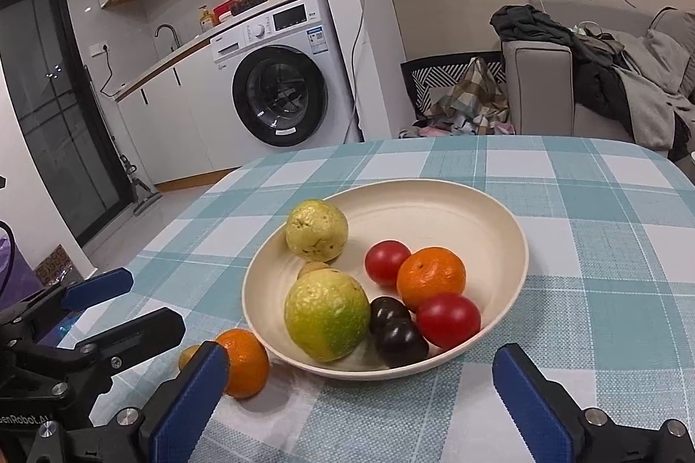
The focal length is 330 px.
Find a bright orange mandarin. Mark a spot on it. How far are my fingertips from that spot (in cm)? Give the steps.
Where the fingertips would meet: pixel (363, 348), depth: about 12.9 cm
Bright orange mandarin: pixel (433, 270), depth: about 17.5 cm
Forward = object depth - fingertip depth = 17.5 - 12.9 = 4.6 cm
Right of the fingertips: about 3.8 cm
Down from the fingertips: about -3.0 cm
Straight-line distance = sqrt(forward^2 + right^2 + down^2) = sqrt(4.6^2 + 3.8^2 + (-3.0)^2) = 6.7 cm
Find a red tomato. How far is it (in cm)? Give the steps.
Pixel: (448, 318)
Edge pixels: (423, 335), (472, 302)
Apparent size = sqrt((472 - 423)^2 + (335 - 302)^2) = 59 px
Actual size: about 2.9 cm
Depth = focal length * actual size / apparent size = 330 * 2.9 / 59 = 16.2 cm
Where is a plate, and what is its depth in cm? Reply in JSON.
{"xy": [422, 214], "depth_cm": 27.7}
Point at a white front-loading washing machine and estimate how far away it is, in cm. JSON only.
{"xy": [281, 92], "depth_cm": 144.3}
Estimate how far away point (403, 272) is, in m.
0.19
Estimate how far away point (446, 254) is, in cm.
18.1
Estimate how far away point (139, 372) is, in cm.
21.3
